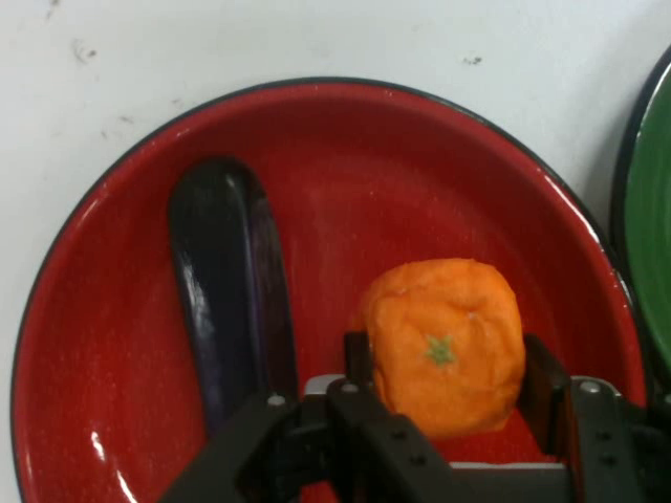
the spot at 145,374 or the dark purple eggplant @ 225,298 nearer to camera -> the dark purple eggplant @ 225,298
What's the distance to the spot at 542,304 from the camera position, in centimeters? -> 24.8 centimeters
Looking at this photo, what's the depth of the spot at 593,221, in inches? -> 9.0 inches
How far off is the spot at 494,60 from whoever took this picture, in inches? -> 10.7 inches
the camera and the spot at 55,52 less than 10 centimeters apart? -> nope
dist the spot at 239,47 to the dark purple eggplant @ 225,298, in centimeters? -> 12.2 centimeters
